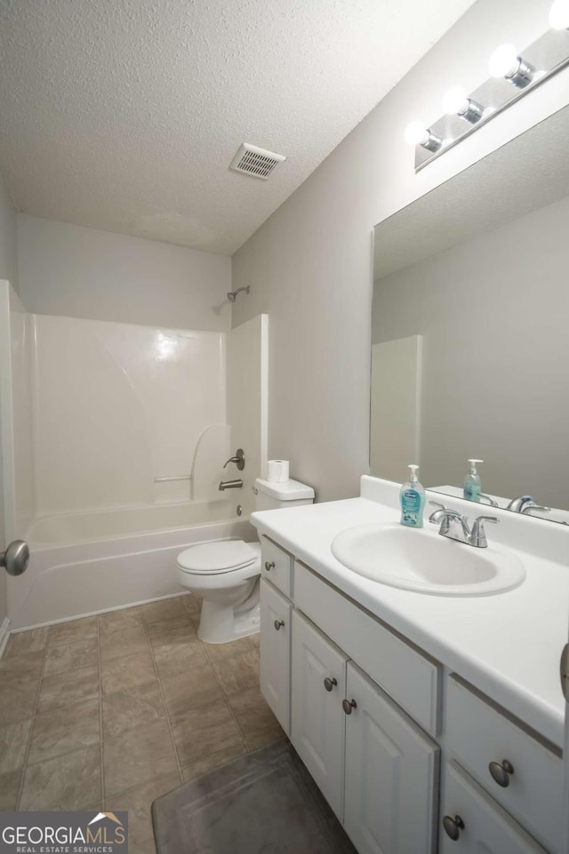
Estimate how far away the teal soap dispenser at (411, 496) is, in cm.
113.2
